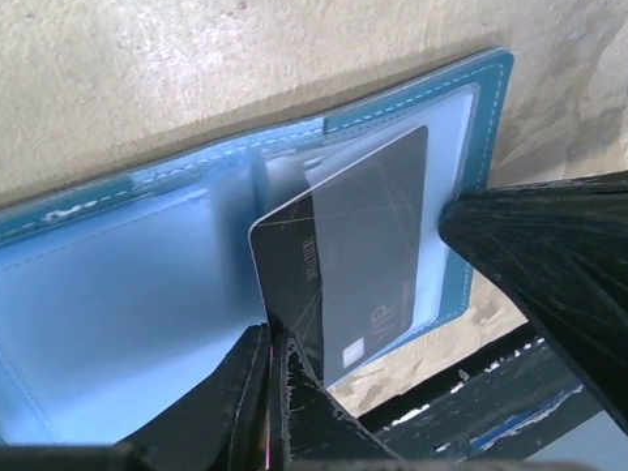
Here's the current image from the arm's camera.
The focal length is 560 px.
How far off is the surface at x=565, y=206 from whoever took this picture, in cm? 13.7 cm
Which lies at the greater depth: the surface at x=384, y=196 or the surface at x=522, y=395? the surface at x=522, y=395
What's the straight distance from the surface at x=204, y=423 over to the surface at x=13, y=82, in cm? 7.0 cm
